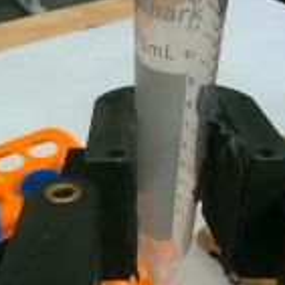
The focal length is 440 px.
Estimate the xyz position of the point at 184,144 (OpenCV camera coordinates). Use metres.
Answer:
(0.008, 0.000, 0.081)

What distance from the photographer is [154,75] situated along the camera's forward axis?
2.82 inches

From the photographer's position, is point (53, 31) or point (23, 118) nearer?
point (23, 118)

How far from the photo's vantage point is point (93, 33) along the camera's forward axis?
0.487 m

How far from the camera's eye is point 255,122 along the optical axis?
8.4 cm

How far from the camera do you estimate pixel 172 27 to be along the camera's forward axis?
0.212 ft

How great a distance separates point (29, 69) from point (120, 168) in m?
0.367

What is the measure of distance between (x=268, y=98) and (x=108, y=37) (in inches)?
7.34

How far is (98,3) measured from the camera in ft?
1.967

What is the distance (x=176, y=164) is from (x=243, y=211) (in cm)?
1.6

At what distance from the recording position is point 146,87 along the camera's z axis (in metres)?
0.075

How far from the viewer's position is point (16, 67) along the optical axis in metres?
0.418

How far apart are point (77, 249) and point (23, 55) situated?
407 millimetres

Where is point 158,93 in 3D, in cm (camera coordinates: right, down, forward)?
(0.3, -0.8, 7.4)

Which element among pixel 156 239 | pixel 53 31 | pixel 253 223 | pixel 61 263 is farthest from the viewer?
pixel 53 31

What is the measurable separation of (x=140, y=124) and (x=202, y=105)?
0.52 inches

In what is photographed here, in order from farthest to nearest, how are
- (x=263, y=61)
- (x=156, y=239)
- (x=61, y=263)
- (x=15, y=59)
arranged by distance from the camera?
(x=263, y=61) → (x=15, y=59) → (x=156, y=239) → (x=61, y=263)

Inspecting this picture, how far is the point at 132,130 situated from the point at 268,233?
30 millimetres

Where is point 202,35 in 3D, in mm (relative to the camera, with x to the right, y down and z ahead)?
(9, -16, 66)

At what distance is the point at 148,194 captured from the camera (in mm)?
94

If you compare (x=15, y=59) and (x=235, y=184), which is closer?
(x=235, y=184)

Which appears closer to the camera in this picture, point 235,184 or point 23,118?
point 235,184

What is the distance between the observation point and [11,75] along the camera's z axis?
407mm
